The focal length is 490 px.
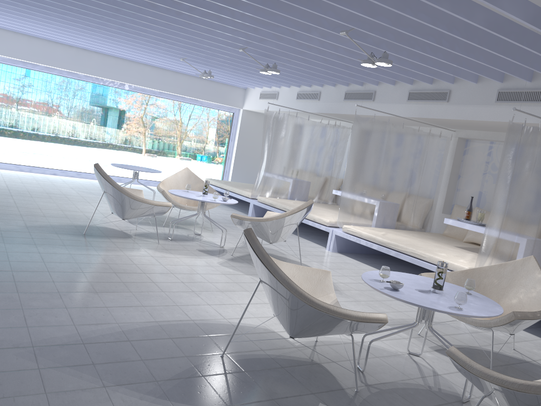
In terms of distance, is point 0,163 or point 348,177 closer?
point 348,177

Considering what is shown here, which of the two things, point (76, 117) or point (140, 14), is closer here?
point (140, 14)

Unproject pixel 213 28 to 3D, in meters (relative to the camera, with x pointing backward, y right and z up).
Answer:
(-5.70, -0.66, 2.02)

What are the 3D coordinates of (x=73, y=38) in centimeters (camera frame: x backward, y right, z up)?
(-843, -339, 282)

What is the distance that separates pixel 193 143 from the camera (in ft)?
41.4

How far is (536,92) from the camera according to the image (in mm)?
5497

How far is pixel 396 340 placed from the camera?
3.61 meters

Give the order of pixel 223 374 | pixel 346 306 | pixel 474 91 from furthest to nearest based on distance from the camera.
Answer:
pixel 474 91 → pixel 346 306 → pixel 223 374

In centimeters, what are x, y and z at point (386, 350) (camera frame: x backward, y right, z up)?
(-337, 79, -101)

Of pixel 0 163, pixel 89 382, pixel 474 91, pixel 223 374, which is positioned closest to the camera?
pixel 89 382

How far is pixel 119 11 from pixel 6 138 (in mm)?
6037

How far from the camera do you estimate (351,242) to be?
6772 millimetres

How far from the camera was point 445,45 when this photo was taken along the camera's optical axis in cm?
475

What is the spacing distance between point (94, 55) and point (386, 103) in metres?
5.59

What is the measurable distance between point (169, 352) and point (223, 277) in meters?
1.72

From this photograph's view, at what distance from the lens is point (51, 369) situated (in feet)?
7.68

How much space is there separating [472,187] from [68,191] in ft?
20.5

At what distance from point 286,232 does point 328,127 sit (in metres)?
4.14

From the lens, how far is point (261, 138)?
456 inches

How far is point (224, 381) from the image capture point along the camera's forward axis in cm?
252

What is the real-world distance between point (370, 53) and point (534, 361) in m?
3.57

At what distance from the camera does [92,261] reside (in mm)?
4229

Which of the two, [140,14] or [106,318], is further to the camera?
[140,14]
